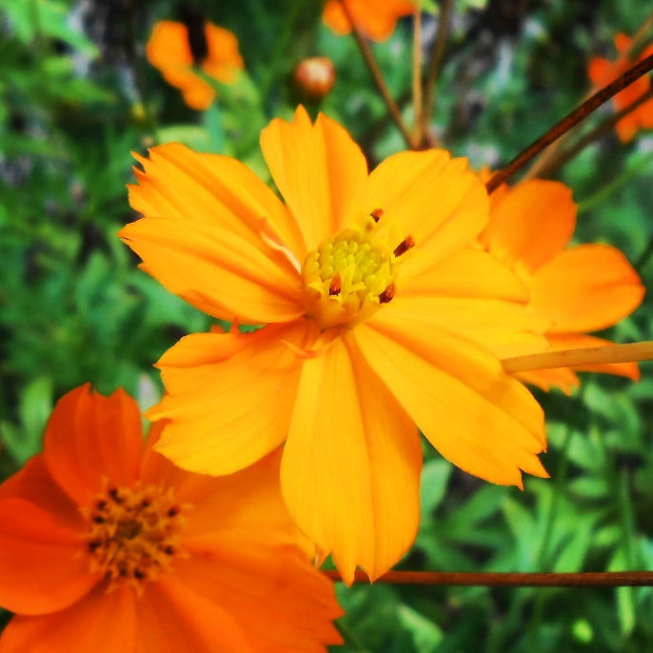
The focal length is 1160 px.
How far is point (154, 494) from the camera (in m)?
0.168
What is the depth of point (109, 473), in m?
0.163
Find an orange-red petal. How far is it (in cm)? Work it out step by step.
Location: (351, 464)
Opposite edges: (332, 344), (372, 578)
Span in the image = sqrt((372 - 332)^2 + (578 - 344)^2) = 237 px
Actual span ≈ 2.8 cm
Distance = focal length * actual span / span in the image = 1160 * 2.8 / 237 = 13.7 cm
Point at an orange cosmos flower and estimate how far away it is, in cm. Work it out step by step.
Location: (337, 327)
Opposite edges: (177, 145), (417, 525)
Span in the image = sqrt((417 - 177)^2 + (525 - 145)^2) = 449 px
Actual span ≈ 5.6 cm
Distance = focal length * actual span / span in the image = 1160 * 5.6 / 449 = 14.5 cm
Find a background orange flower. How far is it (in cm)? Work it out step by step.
Location: (561, 274)
Opposite edges: (517, 185), (610, 373)
Span in the image = sqrt((610 - 517)^2 + (373 - 185)^2) = 210 px
Actual span ≈ 3.5 cm
Distance = focal length * actual span / span in the image = 1160 * 3.5 / 210 = 19.3 cm
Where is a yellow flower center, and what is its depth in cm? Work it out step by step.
Location: (349, 276)
Opposite edges: (310, 316), (407, 236)
Span in the image = sqrt((407 - 310)^2 + (316 - 236)^2) = 126 px
Actual span ≈ 1.6 cm
Distance = focal length * actual span / span in the image = 1160 * 1.6 / 126 = 14.7 cm
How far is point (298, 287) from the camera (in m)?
0.152
